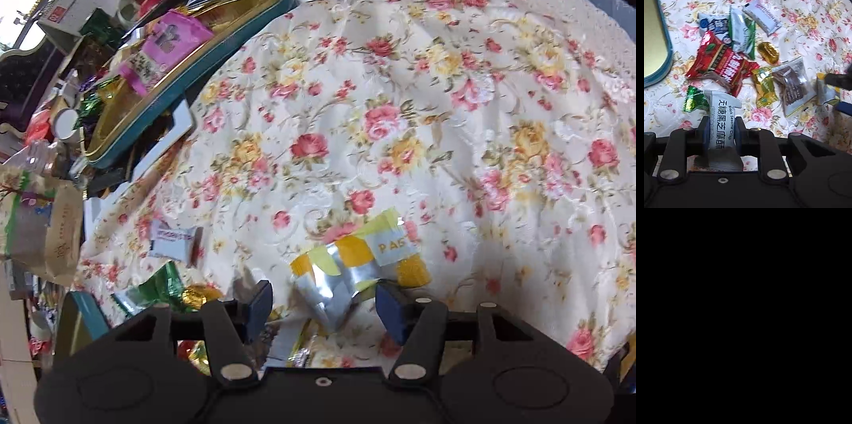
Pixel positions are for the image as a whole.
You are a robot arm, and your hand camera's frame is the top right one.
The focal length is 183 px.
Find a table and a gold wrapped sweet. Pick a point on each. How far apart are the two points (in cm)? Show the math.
Table: at (814, 22), depth ~ 30.2 cm
Gold wrapped sweet: at (768, 52), depth ~ 25.2 cm
Gap in the image plane ~ 12.8 cm
Depth gap = 30.2 - 25.2 = 5.0 cm
Total distance = sqrt(gap in the image plane**2 + depth gap**2) = sqrt(12.8**2 + 5.0**2) = 13.7 cm
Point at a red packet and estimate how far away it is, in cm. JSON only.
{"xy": [722, 63], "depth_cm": 21.1}
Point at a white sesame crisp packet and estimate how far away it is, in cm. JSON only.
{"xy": [723, 114], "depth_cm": 13.4}
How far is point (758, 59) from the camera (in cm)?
26.0
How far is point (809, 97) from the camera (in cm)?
24.4
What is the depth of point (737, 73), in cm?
21.3
